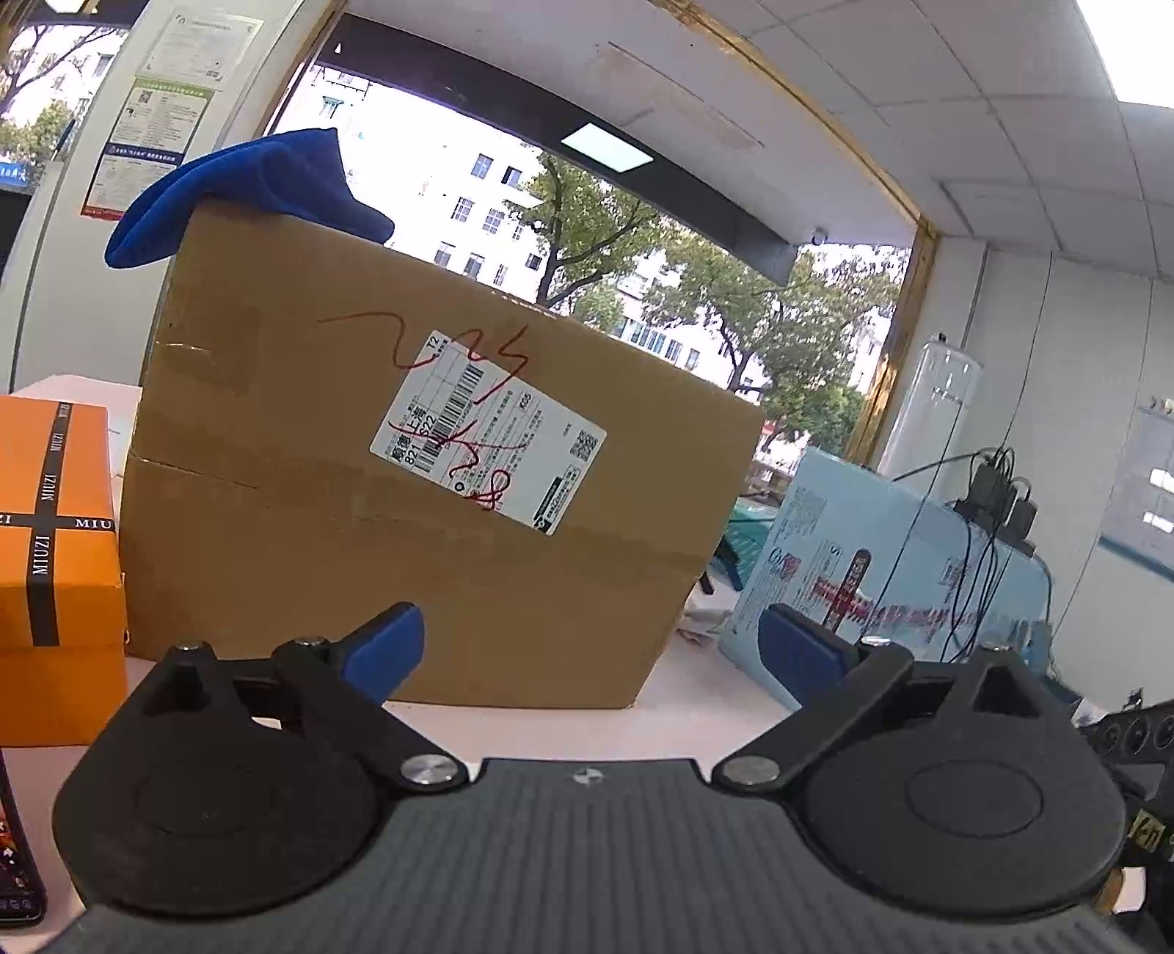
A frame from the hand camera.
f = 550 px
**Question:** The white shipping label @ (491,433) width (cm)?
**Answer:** Somewhere near 7.7 centimetres.

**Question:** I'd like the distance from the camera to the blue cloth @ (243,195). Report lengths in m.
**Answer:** Approximately 0.207 metres.

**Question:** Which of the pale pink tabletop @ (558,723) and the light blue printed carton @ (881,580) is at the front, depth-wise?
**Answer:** the pale pink tabletop

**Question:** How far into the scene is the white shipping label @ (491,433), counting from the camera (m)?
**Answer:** I'd estimate 0.320 metres.

